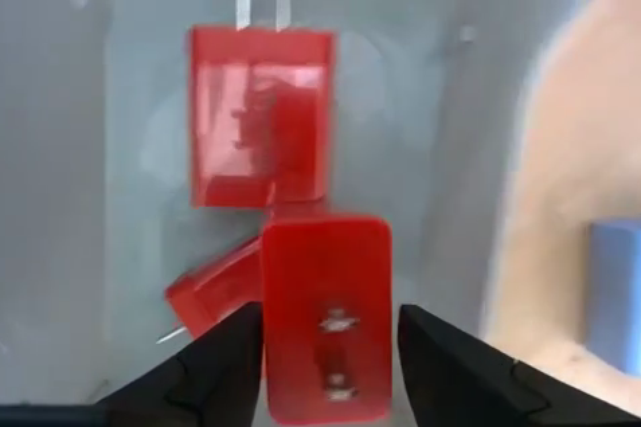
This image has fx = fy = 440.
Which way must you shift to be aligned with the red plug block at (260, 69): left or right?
left
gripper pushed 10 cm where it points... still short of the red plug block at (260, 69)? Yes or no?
no
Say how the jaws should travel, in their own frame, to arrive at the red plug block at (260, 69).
left: 1.9 cm, up: 6.1 cm, forward: 4.4 cm
